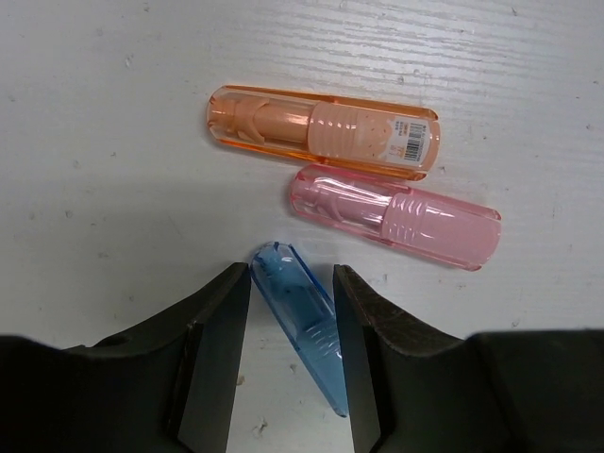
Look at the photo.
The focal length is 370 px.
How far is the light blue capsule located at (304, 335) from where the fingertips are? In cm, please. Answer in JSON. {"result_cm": 2.6}
